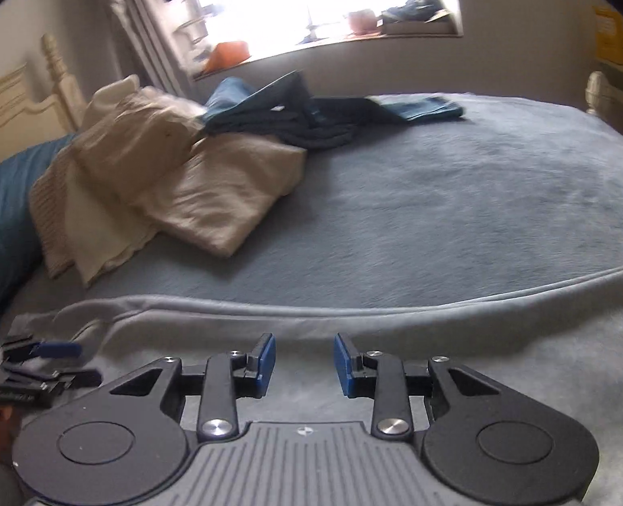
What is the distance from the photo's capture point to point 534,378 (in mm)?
155

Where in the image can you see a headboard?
(22,109)

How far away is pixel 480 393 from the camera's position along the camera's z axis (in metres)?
0.068

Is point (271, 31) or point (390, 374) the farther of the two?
point (271, 31)

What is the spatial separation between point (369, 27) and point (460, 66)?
0.605 meters

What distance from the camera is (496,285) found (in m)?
0.233

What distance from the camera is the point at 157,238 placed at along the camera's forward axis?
1.394ft

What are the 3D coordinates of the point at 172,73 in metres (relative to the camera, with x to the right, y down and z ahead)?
(-0.751, -1.002, 1.314)

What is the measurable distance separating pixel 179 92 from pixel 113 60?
0.486 meters

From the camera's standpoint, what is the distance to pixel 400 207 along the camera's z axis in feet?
1.126

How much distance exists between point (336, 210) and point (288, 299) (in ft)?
0.458

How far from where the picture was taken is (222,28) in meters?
1.776

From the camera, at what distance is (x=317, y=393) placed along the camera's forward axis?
0.195 m

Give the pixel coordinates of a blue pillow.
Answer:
(6,218)

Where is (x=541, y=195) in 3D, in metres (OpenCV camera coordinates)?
(0.299, -0.079, 0.303)

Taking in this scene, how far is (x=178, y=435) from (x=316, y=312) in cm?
18.7

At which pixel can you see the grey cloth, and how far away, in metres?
(490, 367), 0.173 metres

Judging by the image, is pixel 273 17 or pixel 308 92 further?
pixel 273 17

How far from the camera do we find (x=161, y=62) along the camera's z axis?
1238 mm
